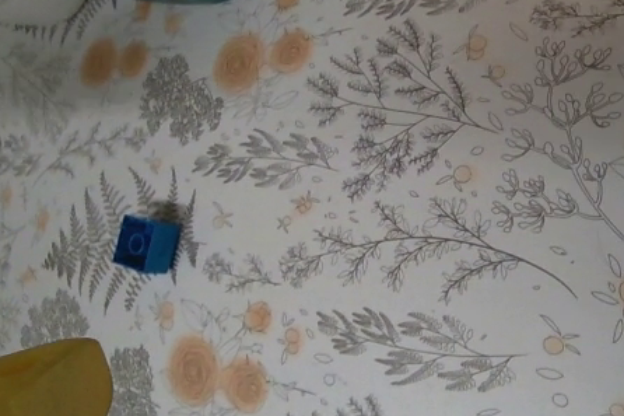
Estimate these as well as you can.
Input: would the blue lego at pixel (x=146, y=244) be more than 10 cm across
Output: no
